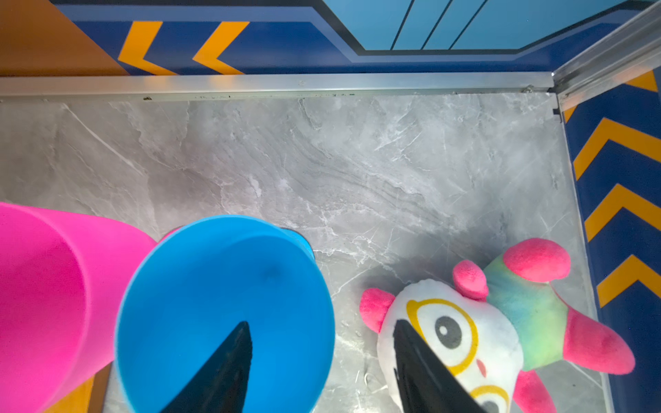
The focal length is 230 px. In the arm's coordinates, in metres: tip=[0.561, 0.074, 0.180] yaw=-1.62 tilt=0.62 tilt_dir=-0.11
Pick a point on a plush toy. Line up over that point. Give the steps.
Plush toy: at (499, 327)
Where the gripper would land: (320, 332)
Offset right in the picture ≈ 0.151 m
Offset up in the picture ≈ -0.034 m, after correcting for the viewing angle (in raw pixels, the point is above the landing spot)
Picture right, in the arm's axes = (cos(yaw), sin(yaw)) = (cos(-1.62), sin(-1.62)) = (-0.049, -0.999)
Picture up, in the arm's axes = (-sin(yaw), cos(yaw)) = (0.999, -0.049)
Move = offset right × picture right + offset up × picture up = 0.151 × (-0.049, -0.999) + (-0.034) × (0.999, -0.049) = (-0.041, -0.149) m
Target = tip + move = (0.561, 0.074) + (-0.041, -0.149) = (0.520, -0.075) m
Length of the move = √((-0.041)² + (-0.149)²) = 0.155 m
Lined up before the move (within 0.02 m)? 0.155 ≥ 0.02, so no
